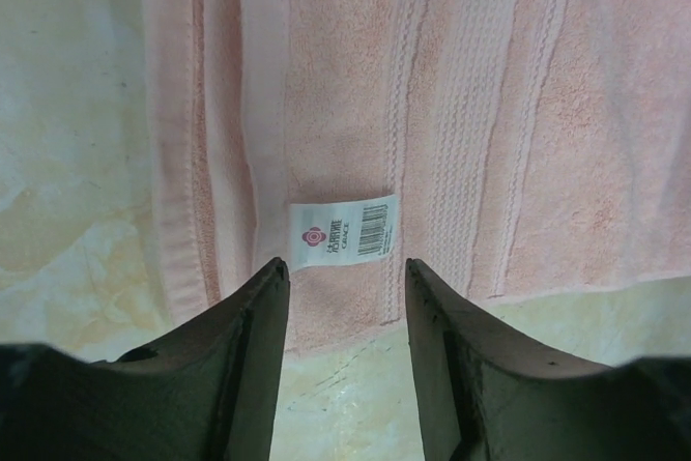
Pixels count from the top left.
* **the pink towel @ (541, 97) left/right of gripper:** right
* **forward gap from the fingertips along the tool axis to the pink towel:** 89mm
